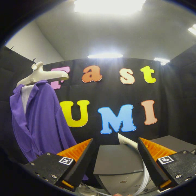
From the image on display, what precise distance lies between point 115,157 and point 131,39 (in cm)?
298.8

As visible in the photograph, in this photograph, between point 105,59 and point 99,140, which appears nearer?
point 99,140

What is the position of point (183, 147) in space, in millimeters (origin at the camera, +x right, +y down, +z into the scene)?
(414, 294, 219)

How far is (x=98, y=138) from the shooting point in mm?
777

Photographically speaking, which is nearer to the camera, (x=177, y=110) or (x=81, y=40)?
(x=177, y=110)

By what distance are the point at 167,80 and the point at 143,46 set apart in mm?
2301

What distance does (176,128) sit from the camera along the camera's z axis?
1.934ft

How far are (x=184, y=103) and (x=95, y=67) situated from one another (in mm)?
1044

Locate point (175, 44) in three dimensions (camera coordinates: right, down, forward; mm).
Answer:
(2320, -2086, 1517)

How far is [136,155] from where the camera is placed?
310mm

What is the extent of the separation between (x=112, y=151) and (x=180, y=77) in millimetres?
956

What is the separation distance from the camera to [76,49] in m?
2.713

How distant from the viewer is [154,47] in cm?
204.7

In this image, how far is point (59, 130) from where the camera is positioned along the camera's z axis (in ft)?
0.979

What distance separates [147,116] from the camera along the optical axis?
30.99 inches

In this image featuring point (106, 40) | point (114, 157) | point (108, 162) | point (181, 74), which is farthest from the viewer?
point (106, 40)

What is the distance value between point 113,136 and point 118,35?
2772 mm

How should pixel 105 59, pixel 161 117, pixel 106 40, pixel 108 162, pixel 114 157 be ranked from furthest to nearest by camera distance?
pixel 106 40, pixel 105 59, pixel 161 117, pixel 114 157, pixel 108 162

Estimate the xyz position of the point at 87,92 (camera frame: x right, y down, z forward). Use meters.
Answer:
(-0.105, -0.062, 0.906)

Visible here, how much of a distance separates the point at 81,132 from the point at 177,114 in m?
0.992

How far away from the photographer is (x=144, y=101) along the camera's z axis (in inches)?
32.57

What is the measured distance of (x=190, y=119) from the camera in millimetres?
437

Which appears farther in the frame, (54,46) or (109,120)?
(54,46)
